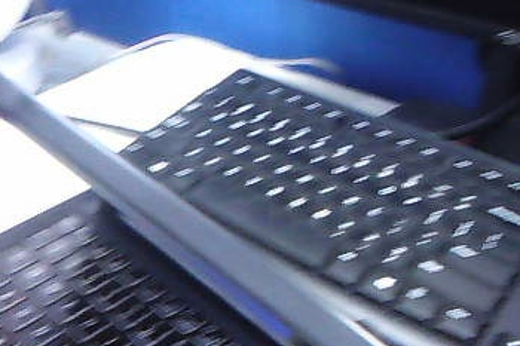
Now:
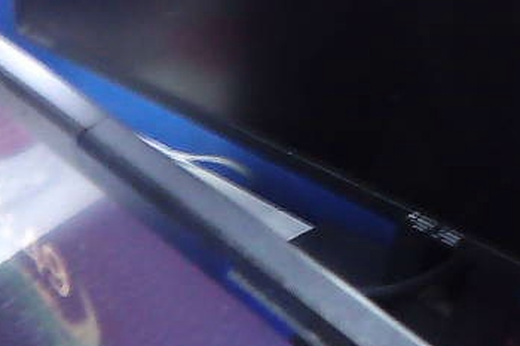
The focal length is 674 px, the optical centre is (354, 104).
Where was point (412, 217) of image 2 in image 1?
[505, 34]
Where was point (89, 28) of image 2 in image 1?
out of view
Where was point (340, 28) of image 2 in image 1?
out of view
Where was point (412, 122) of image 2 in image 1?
out of view
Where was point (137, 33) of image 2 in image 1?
out of view
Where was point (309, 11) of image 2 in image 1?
out of view
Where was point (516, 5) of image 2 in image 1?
out of view
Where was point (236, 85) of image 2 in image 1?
out of view
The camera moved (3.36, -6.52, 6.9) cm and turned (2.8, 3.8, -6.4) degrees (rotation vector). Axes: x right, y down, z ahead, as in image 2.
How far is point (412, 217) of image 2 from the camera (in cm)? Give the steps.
In image 1: (505, 34)
Lens distortion: small
Without the rotation = (505, 34) rotated by (-2.8, -3.8, 6.4) degrees = (463, 82)
Parallax in y = 82 - 217 = -135 px
Pixels from centre = 82 - 104 = -22 px
Depth = (focal length · move down - pixels from centre · move ahead) / parallax = (674 · (-6.52) - (-22) · 6.9) / (-135) = (-4394.48 - (-151.8)) / (-135) = -4242.68 / (-135) = 31.4 cm
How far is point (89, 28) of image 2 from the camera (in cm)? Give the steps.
In image 1: out of view, so can't triangulate
Depth by eye ≈ 41.0 cm
